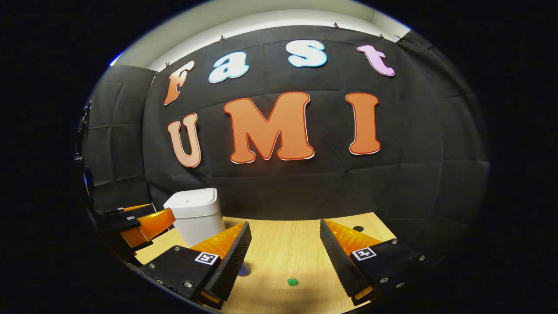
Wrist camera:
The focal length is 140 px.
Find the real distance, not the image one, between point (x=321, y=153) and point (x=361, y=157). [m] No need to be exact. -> approximately 0.20 m
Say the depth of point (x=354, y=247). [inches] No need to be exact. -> approximately 3 in
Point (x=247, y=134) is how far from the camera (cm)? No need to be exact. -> approximately 59 cm
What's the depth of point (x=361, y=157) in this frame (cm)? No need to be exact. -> approximately 56 cm
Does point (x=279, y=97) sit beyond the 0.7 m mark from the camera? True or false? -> false
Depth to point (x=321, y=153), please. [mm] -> approximately 579 mm
